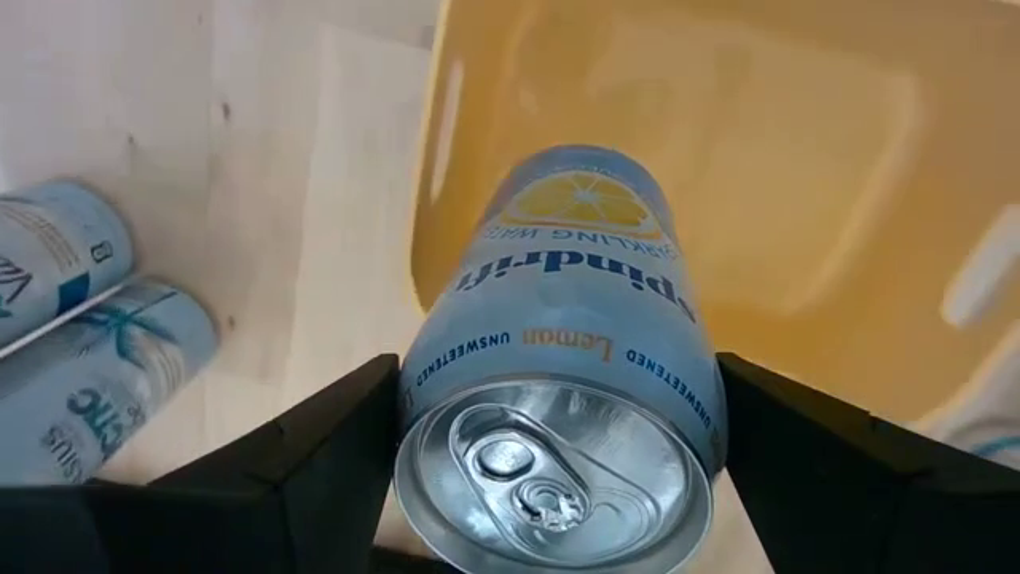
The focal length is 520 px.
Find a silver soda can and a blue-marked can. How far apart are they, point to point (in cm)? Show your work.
Silver soda can: at (66, 239), depth ≈ 22.2 cm
Blue-marked can: at (93, 377), depth ≈ 20.6 cm
Offset in the image plane ≈ 6.2 cm
Depth offset = 22.2 − 20.6 = 1.6 cm
Total distance = √(offset in the image plane² + depth offset²) = √(6.2² + 1.6²) = 6.4 cm
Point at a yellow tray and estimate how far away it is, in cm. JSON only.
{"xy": [813, 114], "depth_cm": 21.9}
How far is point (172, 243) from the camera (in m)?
0.26
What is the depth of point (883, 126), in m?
0.22
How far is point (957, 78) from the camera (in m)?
0.21
